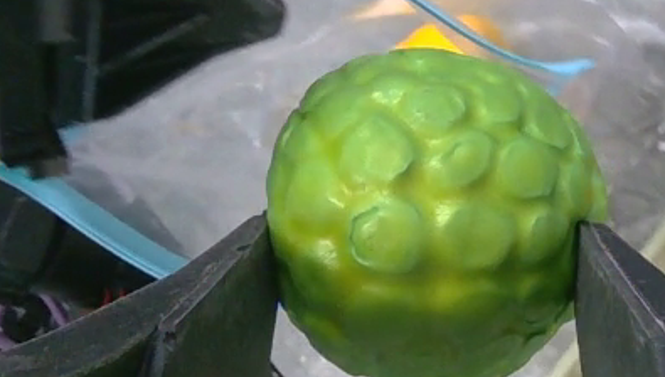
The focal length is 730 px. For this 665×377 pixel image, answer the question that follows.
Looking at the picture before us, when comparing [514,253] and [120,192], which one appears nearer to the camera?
[514,253]

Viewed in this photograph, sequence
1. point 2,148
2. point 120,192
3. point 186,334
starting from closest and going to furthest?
1. point 186,334
2. point 2,148
3. point 120,192

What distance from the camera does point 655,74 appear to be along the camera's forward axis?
0.408m

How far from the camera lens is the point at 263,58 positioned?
0.546 meters

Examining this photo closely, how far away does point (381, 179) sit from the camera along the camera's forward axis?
12.7 cm

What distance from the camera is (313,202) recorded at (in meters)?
0.133

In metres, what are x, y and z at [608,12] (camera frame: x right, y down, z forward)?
(0.173, -0.110, 0.432)

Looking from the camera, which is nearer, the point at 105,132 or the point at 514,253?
the point at 514,253

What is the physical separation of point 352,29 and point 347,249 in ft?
1.341

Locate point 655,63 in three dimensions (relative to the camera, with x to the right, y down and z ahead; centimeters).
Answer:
(19.3, -7.5, 40.9)

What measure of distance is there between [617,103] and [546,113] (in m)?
0.308

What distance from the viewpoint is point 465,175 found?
0.127 m

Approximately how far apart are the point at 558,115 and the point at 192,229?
0.418 metres

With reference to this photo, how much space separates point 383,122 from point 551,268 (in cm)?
4.2

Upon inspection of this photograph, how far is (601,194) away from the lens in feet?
0.473

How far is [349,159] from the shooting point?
131 mm

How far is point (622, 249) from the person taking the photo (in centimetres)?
11.7

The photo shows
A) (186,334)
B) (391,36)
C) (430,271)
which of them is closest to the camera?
(186,334)

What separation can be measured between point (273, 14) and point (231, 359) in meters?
0.167

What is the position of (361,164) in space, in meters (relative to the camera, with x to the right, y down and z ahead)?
(0.005, -0.004, 0.129)

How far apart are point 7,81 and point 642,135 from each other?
33.4 cm

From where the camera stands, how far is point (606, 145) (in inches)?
16.15

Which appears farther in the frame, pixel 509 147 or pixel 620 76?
pixel 620 76
